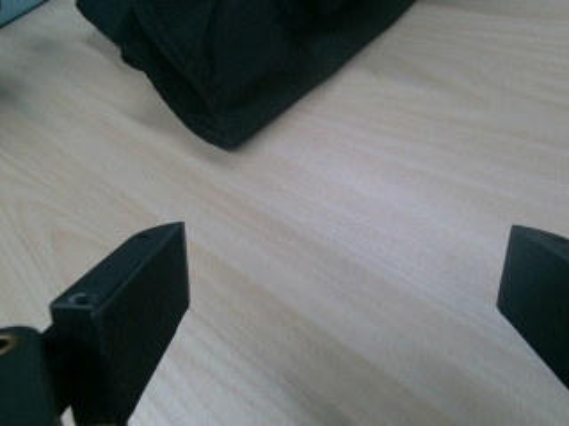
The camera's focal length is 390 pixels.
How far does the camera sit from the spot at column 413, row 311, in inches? 5.2 in
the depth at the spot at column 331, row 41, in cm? 23.1 cm
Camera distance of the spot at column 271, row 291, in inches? 5.9 in
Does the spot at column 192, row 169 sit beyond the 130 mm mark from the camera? yep
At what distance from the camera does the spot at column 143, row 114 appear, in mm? 245 mm
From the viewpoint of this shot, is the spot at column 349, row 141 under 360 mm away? yep
